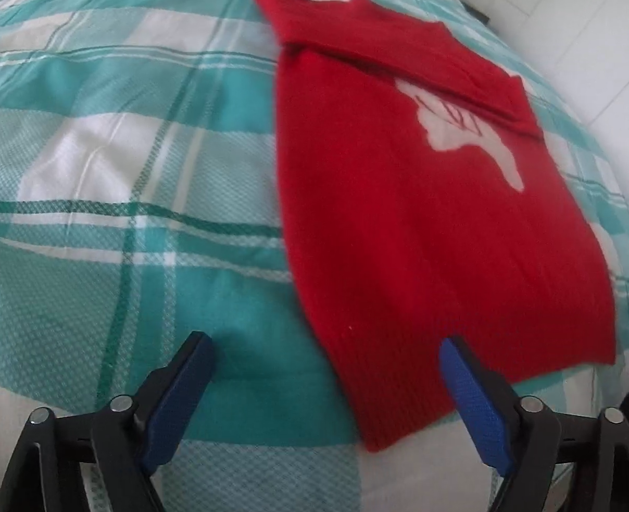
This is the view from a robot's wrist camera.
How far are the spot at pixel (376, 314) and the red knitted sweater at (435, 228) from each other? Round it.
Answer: 7 cm
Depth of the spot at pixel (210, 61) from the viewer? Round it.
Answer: 21 cm
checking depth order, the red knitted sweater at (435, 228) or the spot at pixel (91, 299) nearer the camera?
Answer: The spot at pixel (91, 299)
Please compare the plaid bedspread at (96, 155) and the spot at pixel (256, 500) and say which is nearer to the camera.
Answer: The spot at pixel (256, 500)
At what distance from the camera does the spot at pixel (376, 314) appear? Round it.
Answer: 14 cm
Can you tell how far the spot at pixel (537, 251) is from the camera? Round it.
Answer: 20 cm
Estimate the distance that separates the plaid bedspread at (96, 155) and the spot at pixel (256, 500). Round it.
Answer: 18 cm
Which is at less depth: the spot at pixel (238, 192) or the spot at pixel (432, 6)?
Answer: The spot at pixel (238, 192)
